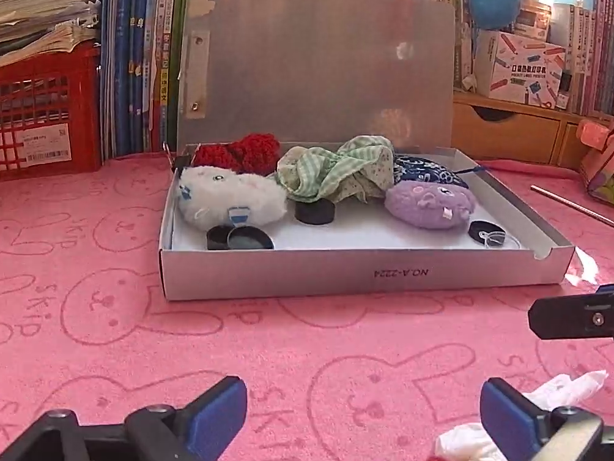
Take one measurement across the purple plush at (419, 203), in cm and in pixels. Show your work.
True size ≈ 7.7 cm
Opposite edges: (385, 200), (473, 210)
Size in pixels = √((473 − 385)² + (210 − 200)²) = 89 px
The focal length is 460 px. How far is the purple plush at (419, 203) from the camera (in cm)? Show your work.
Depth = focal length × true size ÷ size in pixels = 460 × 7.7 ÷ 89 = 39.8 cm
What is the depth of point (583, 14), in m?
0.542
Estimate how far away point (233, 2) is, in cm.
42.6
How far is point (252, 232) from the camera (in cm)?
31.8
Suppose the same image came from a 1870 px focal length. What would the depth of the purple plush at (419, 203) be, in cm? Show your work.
Depth = focal length × true size ÷ size in pixels = 1870 × 7.7 ÷ 89 = 161.8 cm
